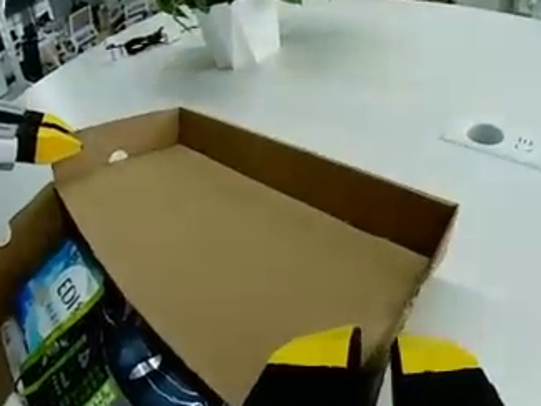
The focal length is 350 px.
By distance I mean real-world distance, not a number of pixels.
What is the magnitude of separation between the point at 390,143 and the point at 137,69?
71.1cm

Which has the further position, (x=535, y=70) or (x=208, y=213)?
(x=535, y=70)

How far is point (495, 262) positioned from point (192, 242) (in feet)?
0.69

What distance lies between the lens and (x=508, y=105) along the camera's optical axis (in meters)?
0.34

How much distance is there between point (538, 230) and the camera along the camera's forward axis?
218 mm

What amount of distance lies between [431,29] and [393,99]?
32.1 cm

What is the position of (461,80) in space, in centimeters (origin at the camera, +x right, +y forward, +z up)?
(25.7, 41.0, 17.1)

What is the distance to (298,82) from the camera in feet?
1.65

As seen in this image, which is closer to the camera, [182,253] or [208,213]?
[182,253]

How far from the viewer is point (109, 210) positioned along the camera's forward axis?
249 millimetres

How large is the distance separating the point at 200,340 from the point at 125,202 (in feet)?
0.48

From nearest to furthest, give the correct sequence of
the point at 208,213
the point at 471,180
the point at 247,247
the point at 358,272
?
the point at 358,272 < the point at 247,247 < the point at 208,213 < the point at 471,180

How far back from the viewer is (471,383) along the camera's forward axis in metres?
0.07

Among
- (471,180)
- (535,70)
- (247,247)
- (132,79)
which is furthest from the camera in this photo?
(132,79)

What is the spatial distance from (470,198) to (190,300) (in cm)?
23.4

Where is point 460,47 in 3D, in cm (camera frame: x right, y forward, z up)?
(31.2, 49.3, 27.0)

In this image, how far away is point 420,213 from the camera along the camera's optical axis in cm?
19.3

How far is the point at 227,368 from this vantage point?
0.14m

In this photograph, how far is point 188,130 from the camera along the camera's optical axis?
13.66 inches

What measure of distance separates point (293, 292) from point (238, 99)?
1.270ft

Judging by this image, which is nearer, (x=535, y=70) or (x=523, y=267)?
(x=523, y=267)

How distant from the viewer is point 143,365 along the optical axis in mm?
172

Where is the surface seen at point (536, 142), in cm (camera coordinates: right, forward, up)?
(27.4, 28.6, 6.2)
